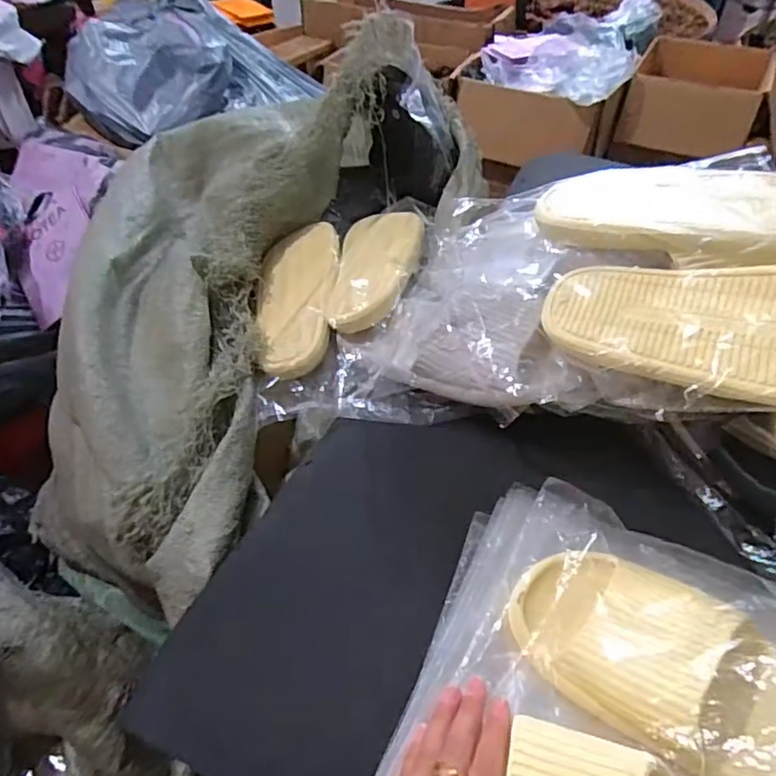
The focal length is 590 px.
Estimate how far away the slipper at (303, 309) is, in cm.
69.9
